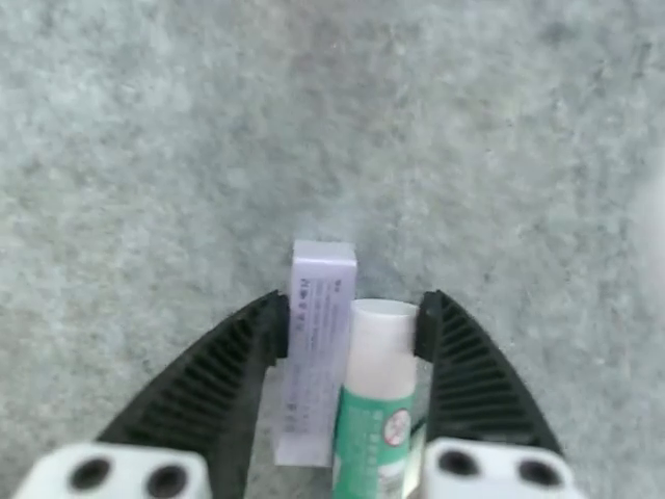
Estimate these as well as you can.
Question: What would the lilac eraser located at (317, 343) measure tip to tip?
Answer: roughly 0.06 m

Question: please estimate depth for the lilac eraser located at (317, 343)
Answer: roughly 0.12 m

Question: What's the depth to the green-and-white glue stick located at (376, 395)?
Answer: roughly 0.12 m

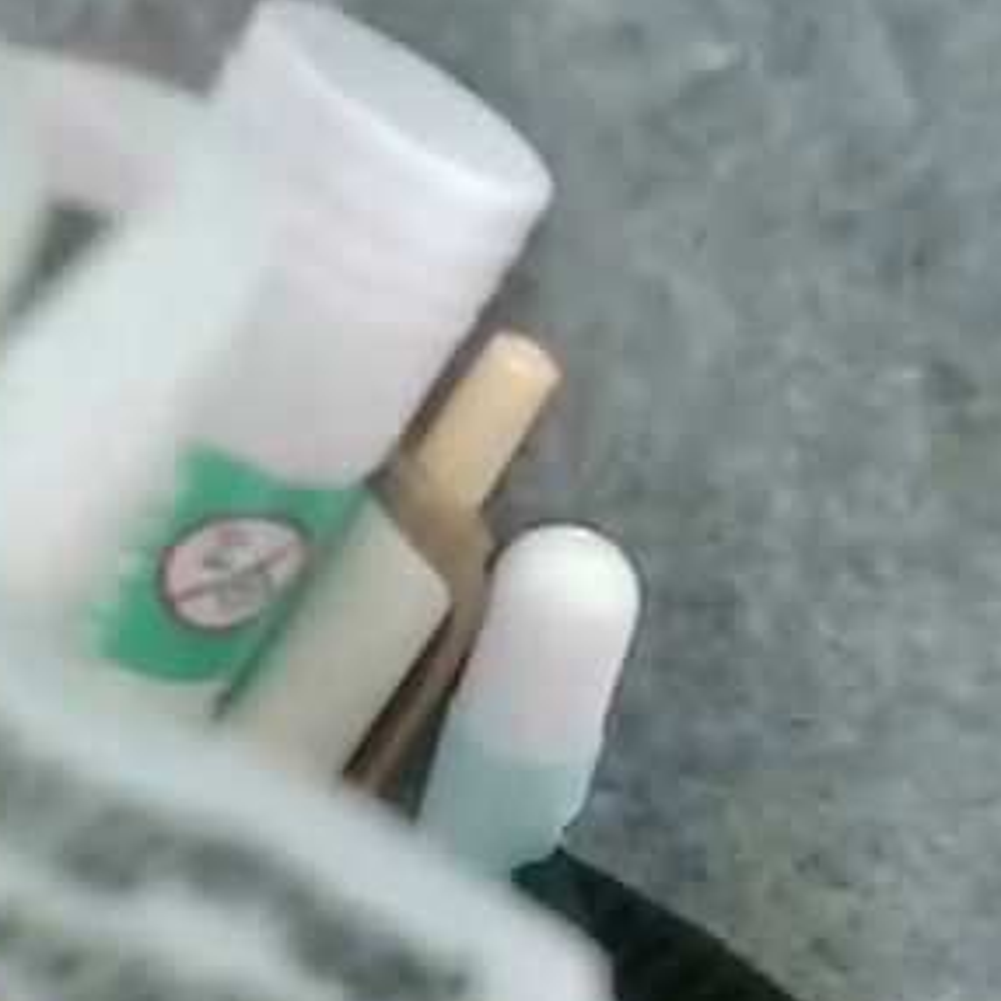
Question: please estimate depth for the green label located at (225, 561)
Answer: roughly 0.10 m

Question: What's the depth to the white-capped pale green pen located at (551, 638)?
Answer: roughly 0.11 m

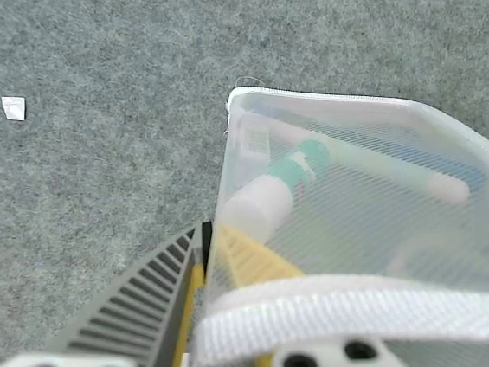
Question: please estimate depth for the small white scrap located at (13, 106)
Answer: roughly 0.25 m

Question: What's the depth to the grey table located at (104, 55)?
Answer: roughly 0.25 m

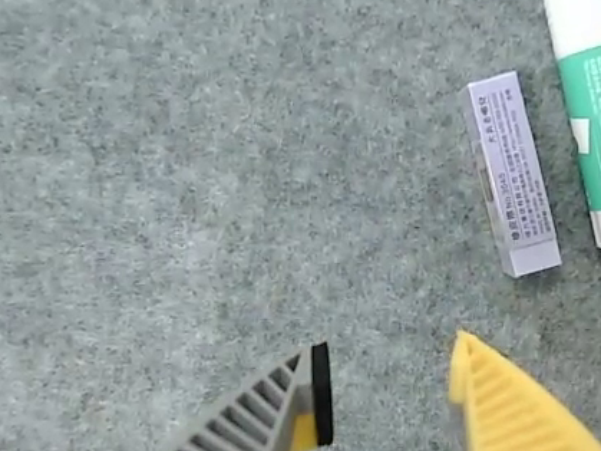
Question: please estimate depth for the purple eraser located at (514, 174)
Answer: roughly 0.19 m

